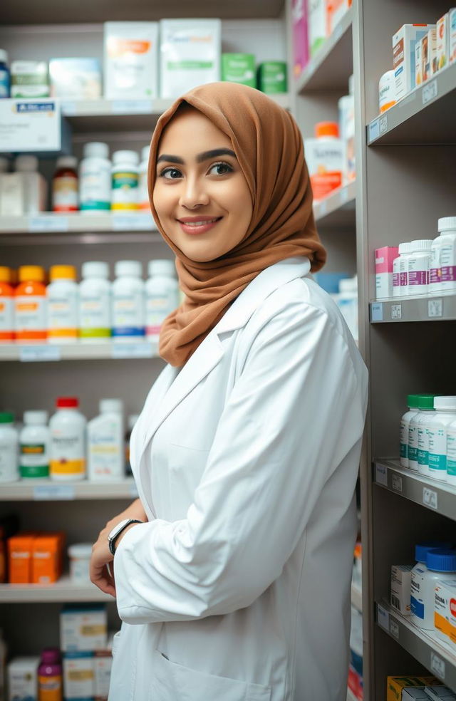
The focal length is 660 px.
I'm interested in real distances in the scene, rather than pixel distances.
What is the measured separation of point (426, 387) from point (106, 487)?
4.26 ft

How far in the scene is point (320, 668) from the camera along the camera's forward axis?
1139 millimetres

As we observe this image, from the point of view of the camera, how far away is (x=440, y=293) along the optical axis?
1.19 metres

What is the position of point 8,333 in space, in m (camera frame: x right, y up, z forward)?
(-0.79, 0.06, 2.40)

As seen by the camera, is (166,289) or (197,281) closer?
(197,281)

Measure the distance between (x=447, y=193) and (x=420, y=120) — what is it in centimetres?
24

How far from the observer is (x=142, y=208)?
2.43 metres

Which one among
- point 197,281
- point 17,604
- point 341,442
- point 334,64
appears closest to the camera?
point 341,442

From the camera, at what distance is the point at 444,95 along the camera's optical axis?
114 centimetres

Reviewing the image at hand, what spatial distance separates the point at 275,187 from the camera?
124 centimetres

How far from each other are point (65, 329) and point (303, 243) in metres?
1.33

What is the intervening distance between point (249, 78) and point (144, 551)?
1.90 meters

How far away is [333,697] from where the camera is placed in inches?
46.1

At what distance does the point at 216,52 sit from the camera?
7.93ft

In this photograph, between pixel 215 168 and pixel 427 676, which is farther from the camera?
pixel 427 676

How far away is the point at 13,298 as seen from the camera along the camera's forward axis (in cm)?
241

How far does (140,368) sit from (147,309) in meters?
0.41

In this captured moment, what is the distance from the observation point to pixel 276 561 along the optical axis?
1007 mm

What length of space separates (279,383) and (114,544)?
18.7 inches

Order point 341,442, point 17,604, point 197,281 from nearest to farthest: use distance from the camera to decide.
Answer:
1. point 341,442
2. point 197,281
3. point 17,604

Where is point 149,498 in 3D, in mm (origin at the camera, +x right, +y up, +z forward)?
(-149, -282, 1267)

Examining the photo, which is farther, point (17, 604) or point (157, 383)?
point (17, 604)

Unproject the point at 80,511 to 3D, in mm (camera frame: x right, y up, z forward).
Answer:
(-604, -656, 2711)
